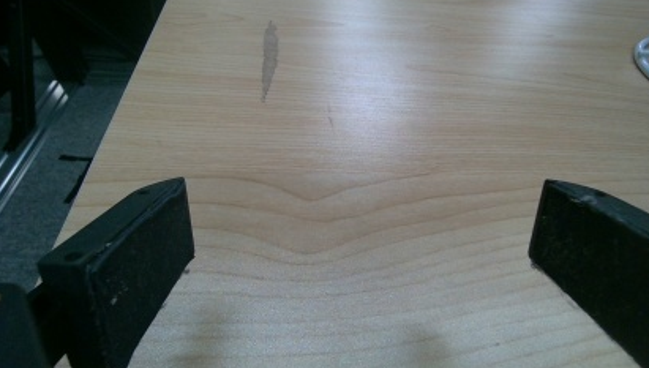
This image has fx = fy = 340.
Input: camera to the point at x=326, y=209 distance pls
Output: roughly 142 millimeters
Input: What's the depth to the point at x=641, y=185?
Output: roughly 171 millimeters
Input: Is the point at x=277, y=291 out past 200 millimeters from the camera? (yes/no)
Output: no
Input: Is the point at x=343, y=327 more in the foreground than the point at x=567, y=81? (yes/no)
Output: yes
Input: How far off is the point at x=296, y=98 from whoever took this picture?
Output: roughly 187 millimeters
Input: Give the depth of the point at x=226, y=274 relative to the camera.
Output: roughly 120 millimeters
